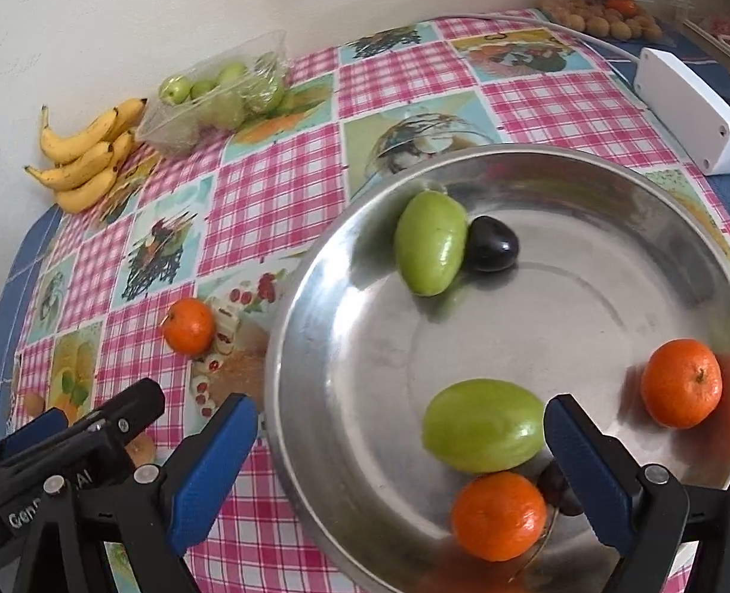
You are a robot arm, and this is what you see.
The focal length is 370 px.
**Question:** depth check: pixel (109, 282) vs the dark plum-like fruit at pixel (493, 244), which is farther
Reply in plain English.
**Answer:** Comparing the dark plum-like fruit at pixel (493, 244) and pixel (109, 282), the more distant object is pixel (109, 282).

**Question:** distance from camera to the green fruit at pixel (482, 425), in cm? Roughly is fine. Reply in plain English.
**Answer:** The green fruit at pixel (482, 425) sits 12 cm from the camera.

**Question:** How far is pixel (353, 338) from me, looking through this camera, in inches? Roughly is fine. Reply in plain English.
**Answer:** Pixel (353, 338) is at a depth of 7 in.

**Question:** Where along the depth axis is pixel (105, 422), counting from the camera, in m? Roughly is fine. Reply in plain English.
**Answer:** From the lens, pixel (105, 422) is about 0.10 m away.

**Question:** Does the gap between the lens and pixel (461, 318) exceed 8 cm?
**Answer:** Yes

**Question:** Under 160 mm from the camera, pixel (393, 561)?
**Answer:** Yes

